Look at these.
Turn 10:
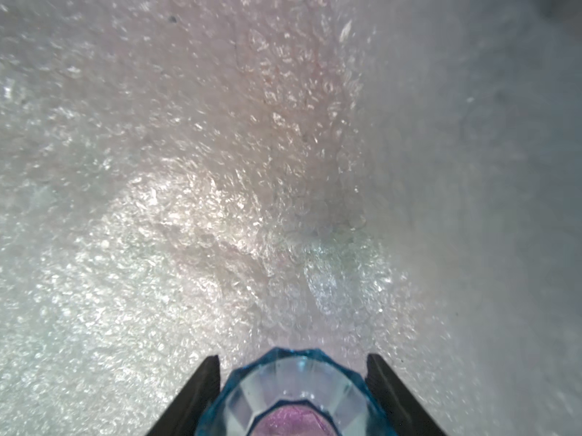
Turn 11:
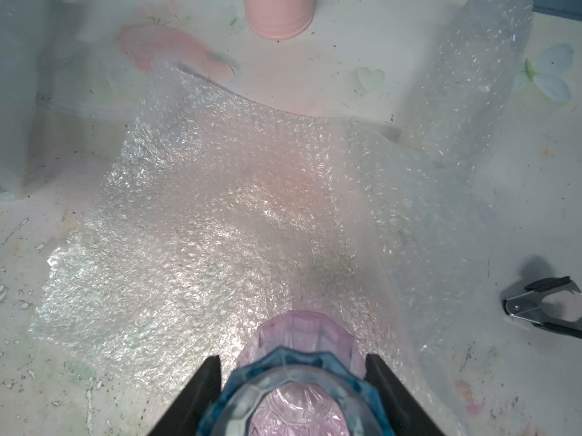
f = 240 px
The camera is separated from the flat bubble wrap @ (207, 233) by 25.9 cm.
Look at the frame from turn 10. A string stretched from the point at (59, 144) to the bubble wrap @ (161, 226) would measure 5.9 cm.
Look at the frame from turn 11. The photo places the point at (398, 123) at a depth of 29.5 cm.
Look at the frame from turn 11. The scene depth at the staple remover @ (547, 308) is 23.6 cm.
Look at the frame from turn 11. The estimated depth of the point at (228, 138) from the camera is 29.2 cm.
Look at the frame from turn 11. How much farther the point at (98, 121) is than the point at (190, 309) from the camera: 6.5 cm.
